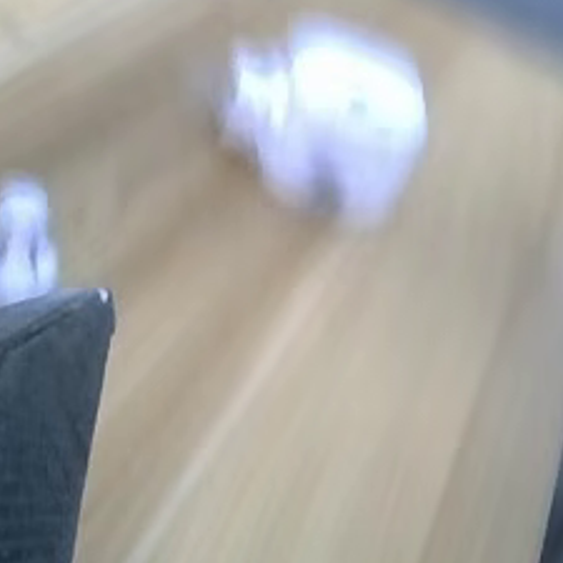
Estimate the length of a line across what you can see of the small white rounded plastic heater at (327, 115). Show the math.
Real size ~ 8.0 cm
Opposite edges: (229, 83), (423, 148)
Apparent size = sqrt((423 - 229)**2 + (148 - 83)**2) = 205 px
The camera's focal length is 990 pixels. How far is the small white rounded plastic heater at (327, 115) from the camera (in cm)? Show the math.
Distance from the camera = focal length * real size / apparent size = 990 * 8.0 / 205 = 38.6 cm
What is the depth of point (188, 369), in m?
0.295
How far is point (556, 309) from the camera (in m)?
0.403
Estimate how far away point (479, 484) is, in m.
0.309
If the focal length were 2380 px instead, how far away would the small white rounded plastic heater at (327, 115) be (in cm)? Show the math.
Distance from the camera = focal length * real size / apparent size = 2380 * 8.0 / 205 = 92.9 cm
